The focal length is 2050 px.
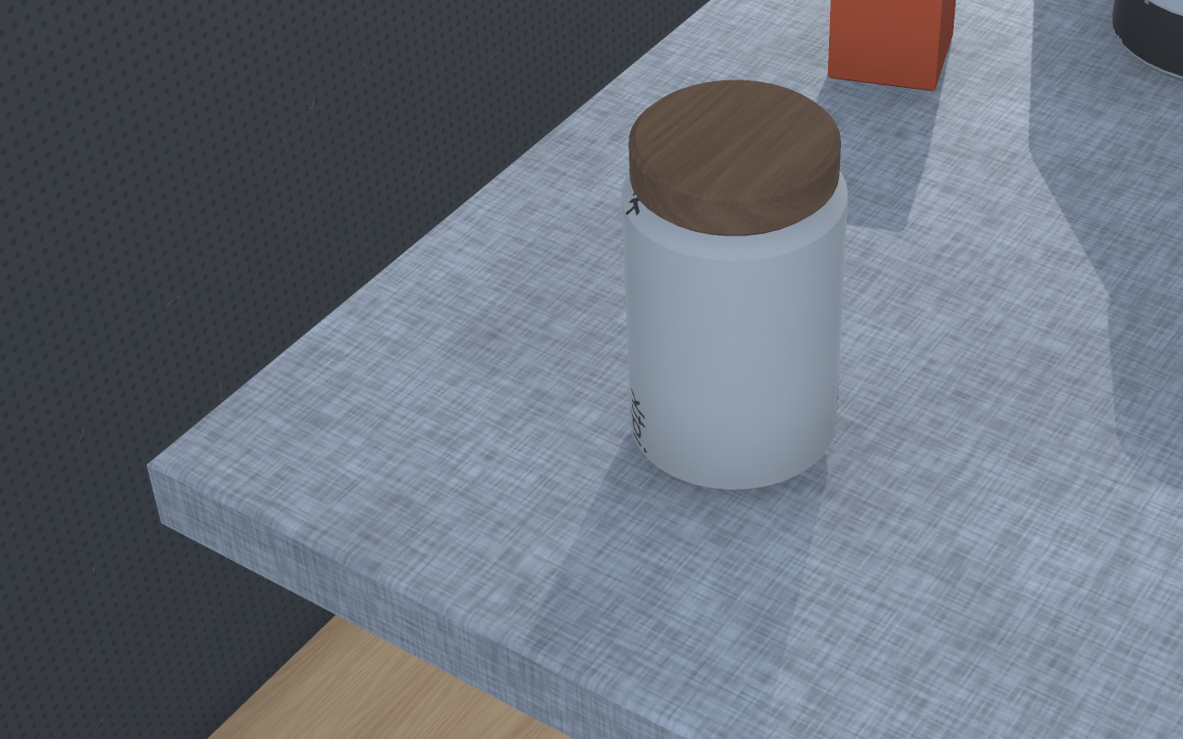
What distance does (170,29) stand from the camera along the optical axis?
1112mm

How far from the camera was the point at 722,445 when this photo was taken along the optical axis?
1.987 feet

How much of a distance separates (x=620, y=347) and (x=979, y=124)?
0.18 meters

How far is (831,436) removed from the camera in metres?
0.63

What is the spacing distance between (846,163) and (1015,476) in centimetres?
17.2

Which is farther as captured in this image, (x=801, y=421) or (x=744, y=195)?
(x=801, y=421)

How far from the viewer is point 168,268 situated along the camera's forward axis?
1.18m

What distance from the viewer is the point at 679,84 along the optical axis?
0.80m

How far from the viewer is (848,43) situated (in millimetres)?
784

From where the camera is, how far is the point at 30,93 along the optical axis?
1042mm

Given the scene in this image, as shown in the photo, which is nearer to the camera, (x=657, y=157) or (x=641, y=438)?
(x=657, y=157)

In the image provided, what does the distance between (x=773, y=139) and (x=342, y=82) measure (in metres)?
0.72

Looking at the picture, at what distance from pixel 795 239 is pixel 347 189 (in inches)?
30.23

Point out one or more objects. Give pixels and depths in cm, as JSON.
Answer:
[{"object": "jar", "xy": [734, 283], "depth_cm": 56.6}]

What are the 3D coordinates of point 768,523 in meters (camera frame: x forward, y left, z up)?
(0.614, -0.053, -0.046)

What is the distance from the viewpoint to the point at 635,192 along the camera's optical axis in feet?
1.88

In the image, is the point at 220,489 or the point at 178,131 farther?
the point at 178,131

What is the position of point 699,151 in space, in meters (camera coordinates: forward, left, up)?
(0.566, -0.030, 0.060)
